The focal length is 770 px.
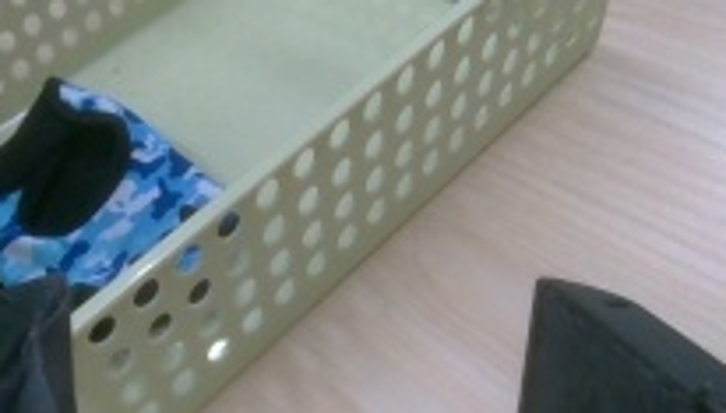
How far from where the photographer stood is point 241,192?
193 millimetres

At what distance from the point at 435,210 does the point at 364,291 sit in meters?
0.044

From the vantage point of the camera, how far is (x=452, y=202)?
0.973 feet

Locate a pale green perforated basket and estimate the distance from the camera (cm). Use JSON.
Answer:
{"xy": [400, 160], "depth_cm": 26.4}

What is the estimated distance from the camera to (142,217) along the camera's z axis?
0.890 ft

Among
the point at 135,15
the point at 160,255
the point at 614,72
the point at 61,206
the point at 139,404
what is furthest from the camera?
the point at 135,15

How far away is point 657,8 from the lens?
36.4 centimetres

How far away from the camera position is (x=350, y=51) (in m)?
0.361

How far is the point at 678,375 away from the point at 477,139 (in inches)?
8.87

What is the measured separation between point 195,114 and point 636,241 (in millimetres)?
186

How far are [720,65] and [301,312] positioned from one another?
19.7 centimetres

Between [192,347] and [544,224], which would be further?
[544,224]

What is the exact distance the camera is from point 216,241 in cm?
20.2

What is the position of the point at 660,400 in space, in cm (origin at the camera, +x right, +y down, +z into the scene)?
(2.9, 1.9, 7.9)

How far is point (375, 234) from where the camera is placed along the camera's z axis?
0.275m

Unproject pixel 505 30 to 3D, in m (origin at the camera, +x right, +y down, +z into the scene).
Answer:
(0.045, -0.057, 0.270)

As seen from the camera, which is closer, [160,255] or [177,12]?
[160,255]

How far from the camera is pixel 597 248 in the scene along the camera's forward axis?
0.278m
